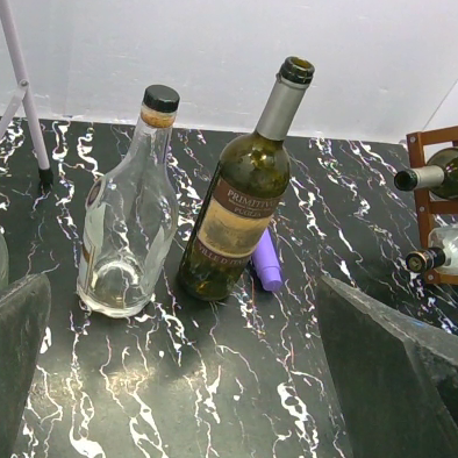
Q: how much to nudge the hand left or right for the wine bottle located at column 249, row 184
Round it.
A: Right: 0.06 m.
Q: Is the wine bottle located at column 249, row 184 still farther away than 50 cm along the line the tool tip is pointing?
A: No.
